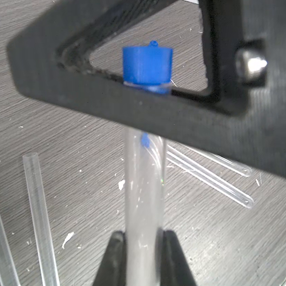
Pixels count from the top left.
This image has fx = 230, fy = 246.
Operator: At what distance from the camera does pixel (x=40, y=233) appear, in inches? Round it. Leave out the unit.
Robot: 10
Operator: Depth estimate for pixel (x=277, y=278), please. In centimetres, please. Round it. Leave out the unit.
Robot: 30
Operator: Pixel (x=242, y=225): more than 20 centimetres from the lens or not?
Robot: yes
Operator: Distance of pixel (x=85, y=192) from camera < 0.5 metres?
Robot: yes
